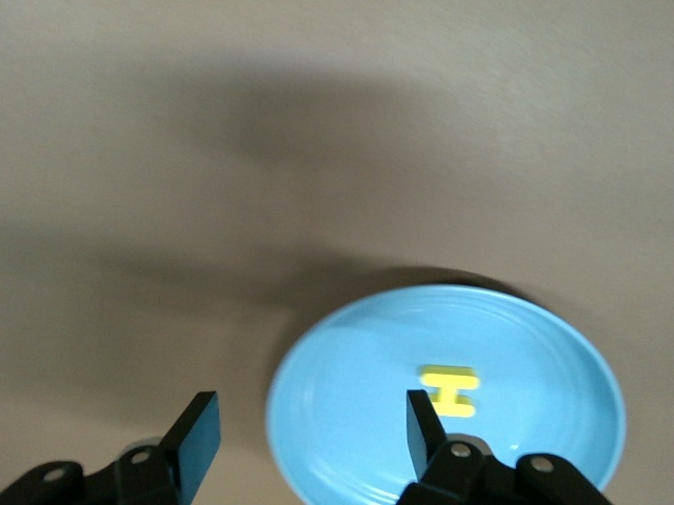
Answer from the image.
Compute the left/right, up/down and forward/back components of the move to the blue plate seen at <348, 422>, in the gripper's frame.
right 0.7 inches, down 2.3 inches, forward 3.5 inches
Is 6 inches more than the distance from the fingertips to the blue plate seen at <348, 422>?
yes
